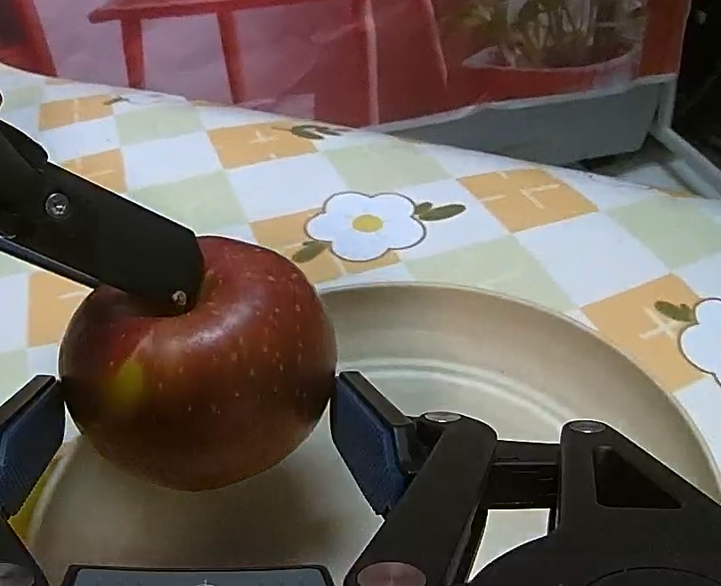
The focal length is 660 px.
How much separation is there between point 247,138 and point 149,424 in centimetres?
28.3

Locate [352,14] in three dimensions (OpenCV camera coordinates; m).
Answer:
(0.001, -0.363, 0.825)

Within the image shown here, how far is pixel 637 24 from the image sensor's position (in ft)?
3.17

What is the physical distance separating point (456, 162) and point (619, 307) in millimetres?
133

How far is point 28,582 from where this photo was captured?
0.05 meters

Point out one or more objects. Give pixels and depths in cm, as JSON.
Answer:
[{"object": "beige plate", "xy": [540, 373], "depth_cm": 21.8}, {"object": "apple", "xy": [198, 378], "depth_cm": 12.3}]

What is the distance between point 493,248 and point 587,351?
0.307ft

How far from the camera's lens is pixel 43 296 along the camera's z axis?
0.28 meters

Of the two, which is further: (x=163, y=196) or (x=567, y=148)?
(x=567, y=148)

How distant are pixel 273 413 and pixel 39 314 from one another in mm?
184

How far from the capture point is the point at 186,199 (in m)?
0.33

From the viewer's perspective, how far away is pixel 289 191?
13.16 inches

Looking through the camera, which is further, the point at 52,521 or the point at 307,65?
the point at 307,65

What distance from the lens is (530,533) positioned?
179mm

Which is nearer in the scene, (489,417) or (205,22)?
(489,417)

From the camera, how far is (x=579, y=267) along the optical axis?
28.2 centimetres

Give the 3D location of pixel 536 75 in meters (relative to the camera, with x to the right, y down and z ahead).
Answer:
(0.286, -0.325, 0.975)

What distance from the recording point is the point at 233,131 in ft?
1.28
